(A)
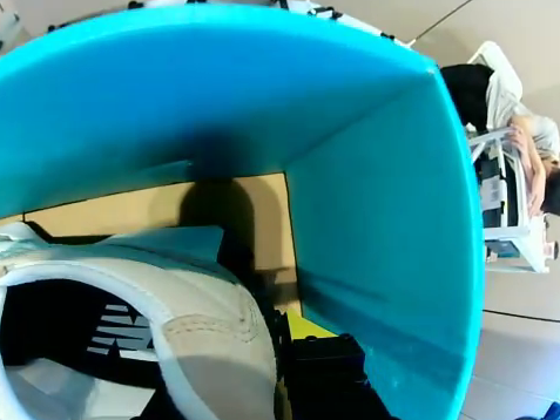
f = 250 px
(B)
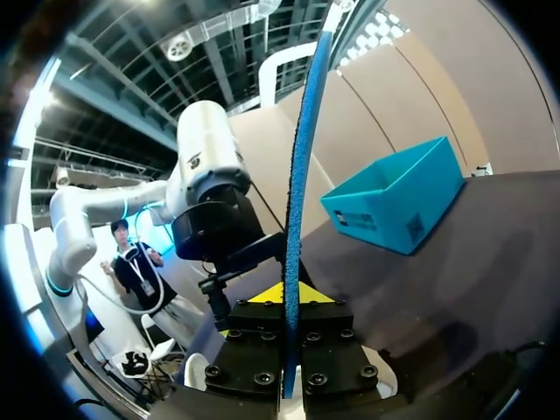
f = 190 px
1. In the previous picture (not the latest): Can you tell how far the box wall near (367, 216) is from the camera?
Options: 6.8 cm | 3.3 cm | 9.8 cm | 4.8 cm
9.8 cm
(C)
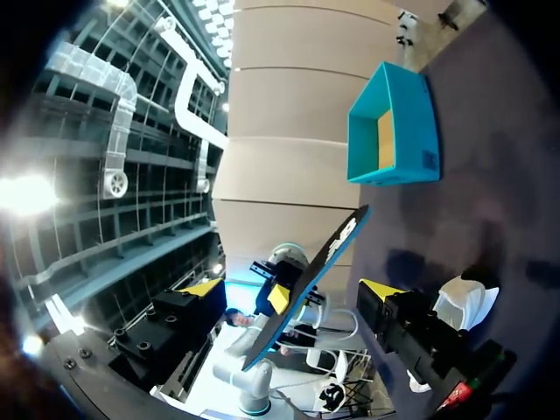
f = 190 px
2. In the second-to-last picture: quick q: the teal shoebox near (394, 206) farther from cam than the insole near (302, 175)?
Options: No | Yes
Yes
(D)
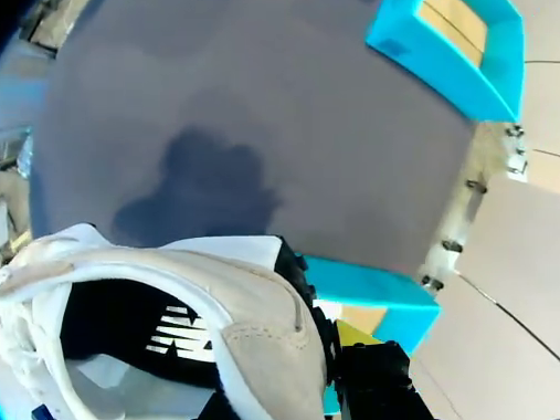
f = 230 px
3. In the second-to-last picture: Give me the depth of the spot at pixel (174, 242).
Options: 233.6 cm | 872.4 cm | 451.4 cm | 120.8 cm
451.4 cm
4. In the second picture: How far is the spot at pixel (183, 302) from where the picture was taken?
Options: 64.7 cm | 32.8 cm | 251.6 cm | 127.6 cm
127.6 cm
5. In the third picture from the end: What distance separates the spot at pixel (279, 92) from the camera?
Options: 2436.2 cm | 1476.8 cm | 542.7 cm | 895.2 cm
542.7 cm
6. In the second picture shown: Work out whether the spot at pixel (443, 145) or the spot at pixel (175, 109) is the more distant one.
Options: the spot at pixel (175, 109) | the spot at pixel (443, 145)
the spot at pixel (175, 109)
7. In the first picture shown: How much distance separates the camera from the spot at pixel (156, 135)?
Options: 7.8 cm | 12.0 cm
7.8 cm
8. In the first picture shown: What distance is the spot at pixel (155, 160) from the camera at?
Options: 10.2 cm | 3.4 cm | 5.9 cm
10.2 cm
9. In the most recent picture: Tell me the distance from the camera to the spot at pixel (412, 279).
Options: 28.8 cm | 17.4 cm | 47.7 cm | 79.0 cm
47.7 cm
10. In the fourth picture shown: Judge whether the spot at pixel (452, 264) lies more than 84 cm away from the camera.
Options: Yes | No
Yes
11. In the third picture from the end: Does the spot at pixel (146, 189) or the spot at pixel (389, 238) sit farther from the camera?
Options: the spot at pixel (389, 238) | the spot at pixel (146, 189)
the spot at pixel (146, 189)
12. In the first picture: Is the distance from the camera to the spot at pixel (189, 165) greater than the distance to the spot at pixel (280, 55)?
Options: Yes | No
Yes
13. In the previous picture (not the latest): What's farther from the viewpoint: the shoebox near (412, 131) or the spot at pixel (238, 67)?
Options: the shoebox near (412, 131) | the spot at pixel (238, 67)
the spot at pixel (238, 67)
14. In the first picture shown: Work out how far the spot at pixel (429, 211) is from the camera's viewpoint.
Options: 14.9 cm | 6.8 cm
6.8 cm
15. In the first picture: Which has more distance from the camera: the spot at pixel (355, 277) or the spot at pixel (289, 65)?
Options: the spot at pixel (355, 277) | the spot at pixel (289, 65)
the spot at pixel (355, 277)
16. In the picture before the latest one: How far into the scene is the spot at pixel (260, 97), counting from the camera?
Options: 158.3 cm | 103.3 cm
158.3 cm
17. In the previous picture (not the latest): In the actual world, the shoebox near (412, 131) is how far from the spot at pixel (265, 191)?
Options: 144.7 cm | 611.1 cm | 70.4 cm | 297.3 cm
144.7 cm
